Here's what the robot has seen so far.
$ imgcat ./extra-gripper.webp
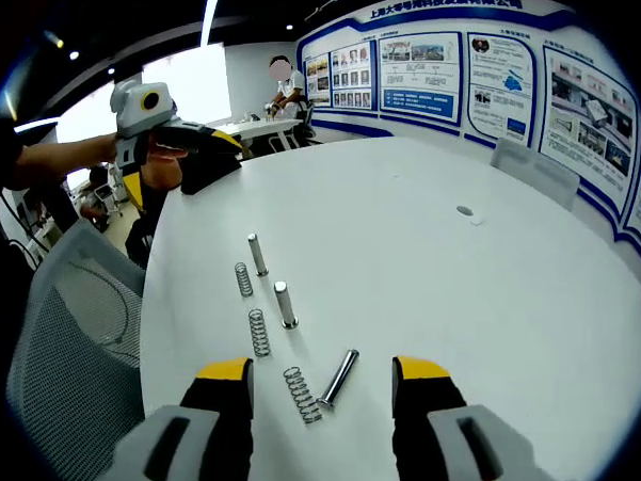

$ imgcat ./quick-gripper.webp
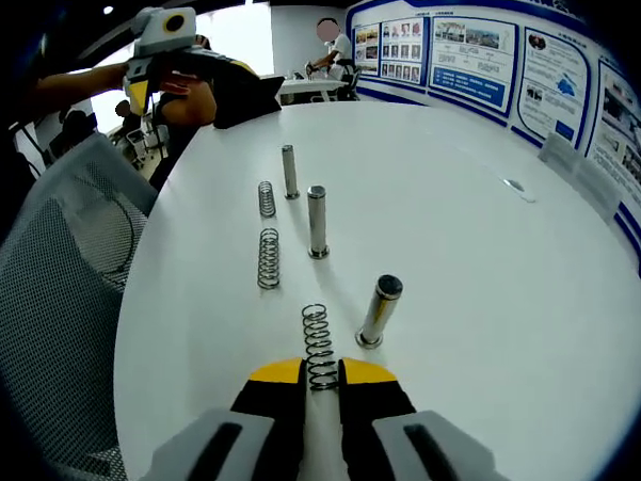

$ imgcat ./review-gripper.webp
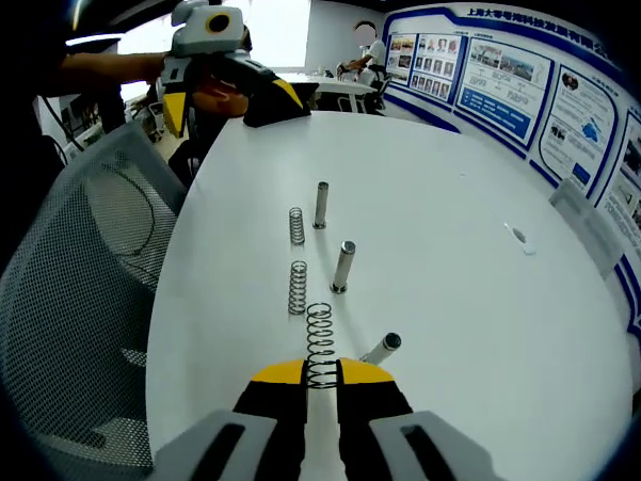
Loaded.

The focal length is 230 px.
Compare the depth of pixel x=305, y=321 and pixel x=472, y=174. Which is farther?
pixel x=472, y=174
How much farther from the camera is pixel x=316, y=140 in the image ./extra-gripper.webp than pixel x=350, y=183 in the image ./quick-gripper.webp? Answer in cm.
404 centimeters
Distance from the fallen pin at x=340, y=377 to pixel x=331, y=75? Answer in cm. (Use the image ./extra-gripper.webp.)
406 centimeters
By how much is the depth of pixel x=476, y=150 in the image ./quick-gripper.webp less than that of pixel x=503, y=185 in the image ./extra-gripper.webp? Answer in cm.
14 centimeters
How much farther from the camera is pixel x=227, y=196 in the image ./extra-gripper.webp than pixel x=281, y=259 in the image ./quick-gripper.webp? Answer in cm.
35 centimeters
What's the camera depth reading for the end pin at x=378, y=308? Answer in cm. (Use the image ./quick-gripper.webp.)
9 centimeters
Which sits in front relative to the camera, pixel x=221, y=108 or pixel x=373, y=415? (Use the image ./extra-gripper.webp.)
pixel x=373, y=415
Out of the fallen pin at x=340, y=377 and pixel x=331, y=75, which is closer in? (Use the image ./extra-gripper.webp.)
the fallen pin at x=340, y=377
